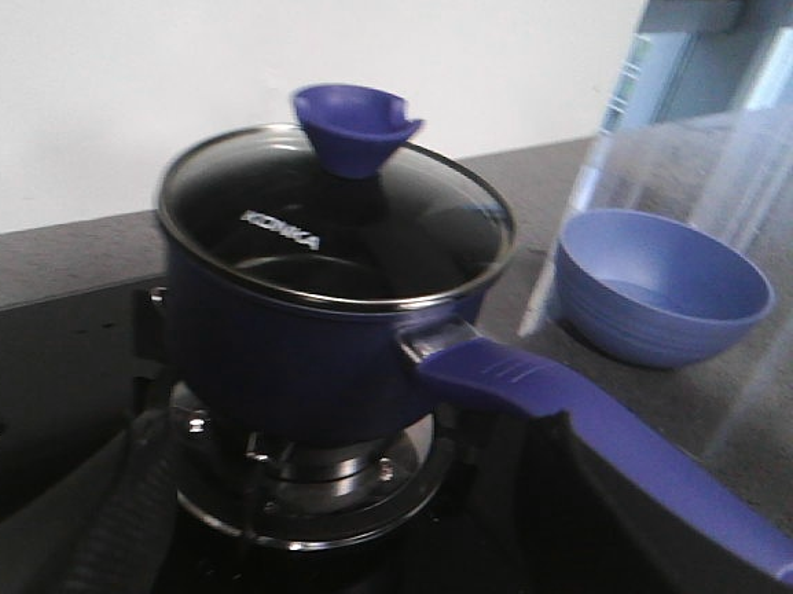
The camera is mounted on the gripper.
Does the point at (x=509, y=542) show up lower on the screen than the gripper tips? yes
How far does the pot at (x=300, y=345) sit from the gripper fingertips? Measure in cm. 15.2 cm
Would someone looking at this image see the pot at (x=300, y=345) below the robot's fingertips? no
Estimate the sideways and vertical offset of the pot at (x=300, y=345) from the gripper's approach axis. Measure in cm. left: 1.9 cm; down: 5.0 cm
